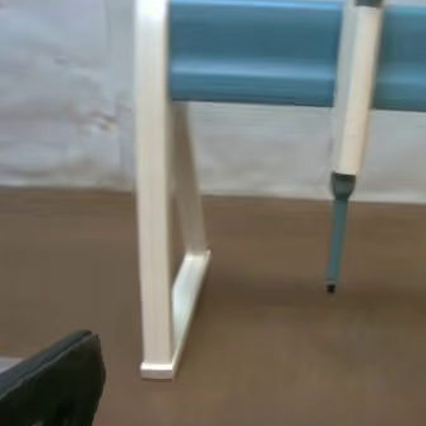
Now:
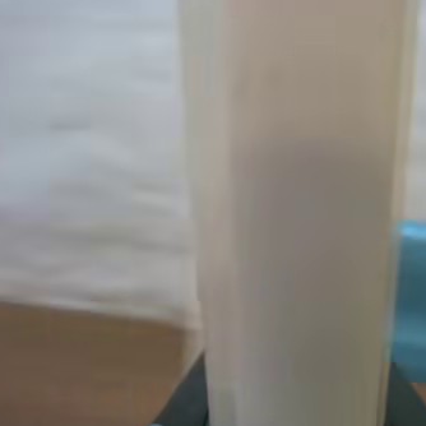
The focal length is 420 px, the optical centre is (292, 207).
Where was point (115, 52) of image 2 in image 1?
out of view
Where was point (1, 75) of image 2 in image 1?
out of view
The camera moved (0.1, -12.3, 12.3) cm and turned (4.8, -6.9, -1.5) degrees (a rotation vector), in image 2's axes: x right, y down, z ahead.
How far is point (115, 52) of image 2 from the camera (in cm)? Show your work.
Same point in image 1: out of view, so can't triangulate
Depth by eye ≈ 43.1 cm
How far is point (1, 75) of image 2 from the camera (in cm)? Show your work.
Same point in image 1: out of view, so can't triangulate
Depth by eye ≈ 45.5 cm
